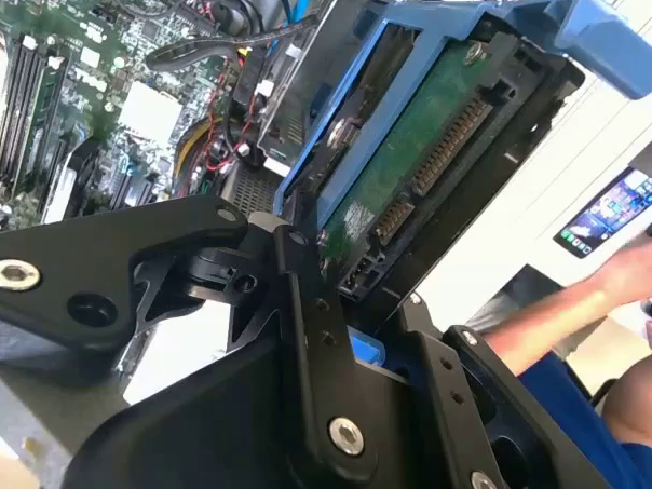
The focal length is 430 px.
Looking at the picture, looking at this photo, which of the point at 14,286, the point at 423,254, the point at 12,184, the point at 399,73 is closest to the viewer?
the point at 14,286

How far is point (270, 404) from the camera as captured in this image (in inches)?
2.88

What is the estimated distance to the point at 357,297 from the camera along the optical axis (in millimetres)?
121

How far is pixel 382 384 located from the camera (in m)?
0.092

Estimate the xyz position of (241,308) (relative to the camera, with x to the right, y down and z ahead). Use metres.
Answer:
(-0.022, 0.017, 0.111)

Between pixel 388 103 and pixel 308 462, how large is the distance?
105 mm

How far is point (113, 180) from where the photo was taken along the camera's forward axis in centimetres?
42.8

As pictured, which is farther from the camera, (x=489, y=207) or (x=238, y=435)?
(x=489, y=207)

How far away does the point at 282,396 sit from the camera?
0.075 meters

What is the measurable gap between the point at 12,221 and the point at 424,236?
492 mm

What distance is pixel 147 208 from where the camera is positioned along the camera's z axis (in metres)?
0.094

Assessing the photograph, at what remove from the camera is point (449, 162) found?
0.338 ft

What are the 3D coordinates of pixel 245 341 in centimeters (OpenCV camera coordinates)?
(-2.0, 2.4, 10.4)

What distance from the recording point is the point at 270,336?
0.090 metres

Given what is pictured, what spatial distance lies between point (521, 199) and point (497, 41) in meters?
0.453

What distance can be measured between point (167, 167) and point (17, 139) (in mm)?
140

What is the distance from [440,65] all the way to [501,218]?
17.43 inches

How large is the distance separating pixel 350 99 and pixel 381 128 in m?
0.052

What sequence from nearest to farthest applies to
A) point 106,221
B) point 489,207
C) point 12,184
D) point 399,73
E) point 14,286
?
point 14,286 → point 106,221 → point 399,73 → point 12,184 → point 489,207

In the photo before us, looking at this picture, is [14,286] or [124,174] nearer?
[14,286]

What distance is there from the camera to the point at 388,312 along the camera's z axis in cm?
12.1

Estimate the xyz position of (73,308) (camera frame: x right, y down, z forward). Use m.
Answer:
(-0.040, 0.010, 0.066)

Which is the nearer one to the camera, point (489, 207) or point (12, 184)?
point (12, 184)
